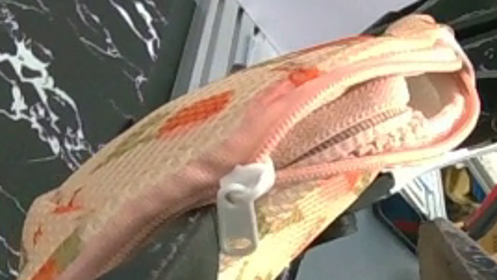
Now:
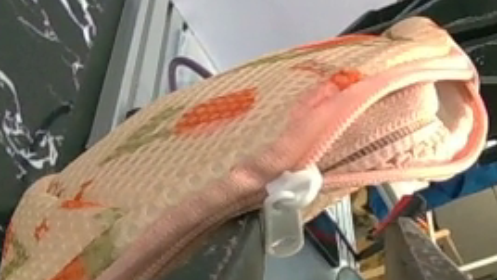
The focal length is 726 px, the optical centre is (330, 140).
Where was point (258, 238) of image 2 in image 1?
moved
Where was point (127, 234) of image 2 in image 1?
moved
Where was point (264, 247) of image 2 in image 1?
moved
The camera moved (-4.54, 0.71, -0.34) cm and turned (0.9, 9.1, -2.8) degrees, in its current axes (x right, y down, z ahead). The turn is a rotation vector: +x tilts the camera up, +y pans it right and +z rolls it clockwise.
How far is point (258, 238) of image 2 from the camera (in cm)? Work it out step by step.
Match in image 1: it moved, so can't triangulate
Estimated depth ≈ 13.6 cm
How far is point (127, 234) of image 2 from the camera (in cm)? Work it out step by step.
Match in image 1: it moved, so can't triangulate
Estimated depth ≈ 14.2 cm
